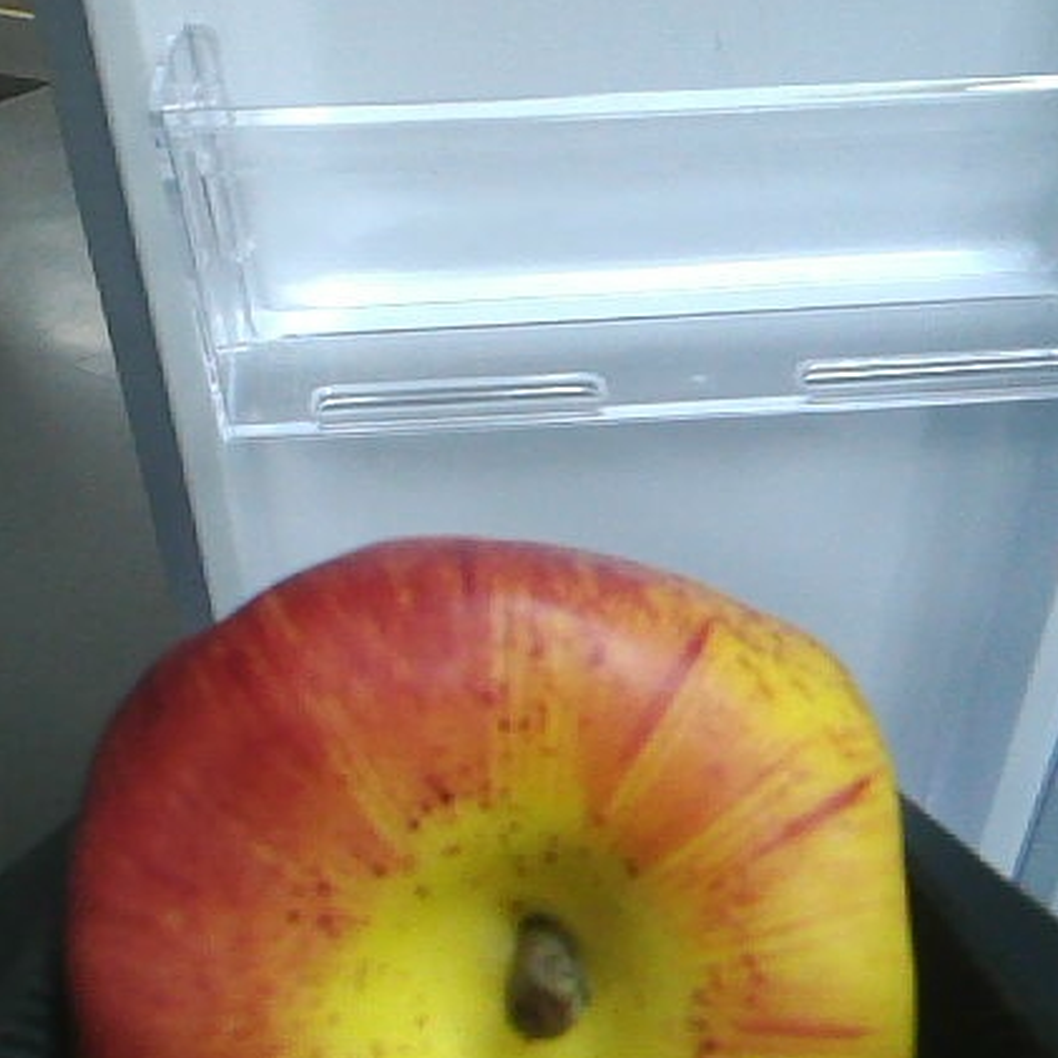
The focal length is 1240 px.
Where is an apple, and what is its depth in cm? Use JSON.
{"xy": [486, 870], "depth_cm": 8.4}
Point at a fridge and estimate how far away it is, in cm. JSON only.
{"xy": [883, 315], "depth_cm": 39.9}
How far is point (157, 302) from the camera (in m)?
0.374
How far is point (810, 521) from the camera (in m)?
0.493
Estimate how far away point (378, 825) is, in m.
0.083
